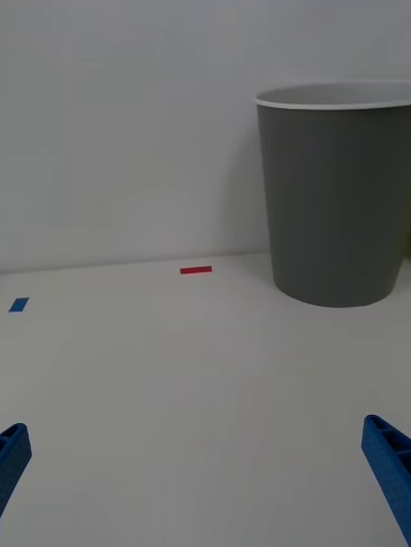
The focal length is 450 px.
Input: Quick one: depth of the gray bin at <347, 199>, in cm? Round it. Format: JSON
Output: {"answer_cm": 46}
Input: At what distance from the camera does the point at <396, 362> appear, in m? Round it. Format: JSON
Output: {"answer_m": 0.44}
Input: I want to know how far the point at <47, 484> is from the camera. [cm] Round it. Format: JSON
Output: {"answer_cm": 33}
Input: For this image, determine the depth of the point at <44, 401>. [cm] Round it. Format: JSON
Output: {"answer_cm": 41}
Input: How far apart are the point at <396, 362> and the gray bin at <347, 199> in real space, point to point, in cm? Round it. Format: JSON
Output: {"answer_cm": 17}
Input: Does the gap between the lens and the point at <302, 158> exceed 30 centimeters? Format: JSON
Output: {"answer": true}
